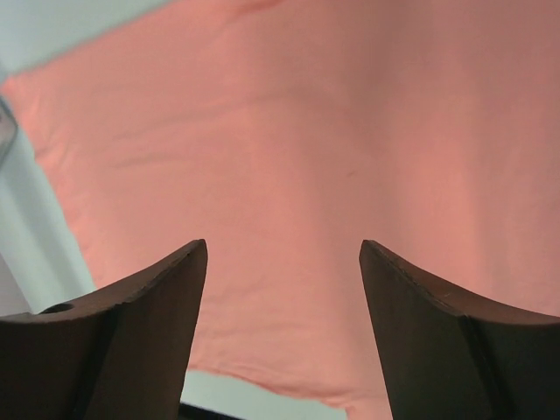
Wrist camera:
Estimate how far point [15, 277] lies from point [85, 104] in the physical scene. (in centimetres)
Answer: 48.2
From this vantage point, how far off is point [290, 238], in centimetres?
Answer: 36.5
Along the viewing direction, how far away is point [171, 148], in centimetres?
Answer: 39.8
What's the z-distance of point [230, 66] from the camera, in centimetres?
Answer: 33.4
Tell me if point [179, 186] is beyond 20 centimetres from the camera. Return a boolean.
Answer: True
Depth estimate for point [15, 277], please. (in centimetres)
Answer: 70.0
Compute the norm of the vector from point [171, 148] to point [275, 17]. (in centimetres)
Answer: 18.6
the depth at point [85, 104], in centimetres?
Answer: 44.2
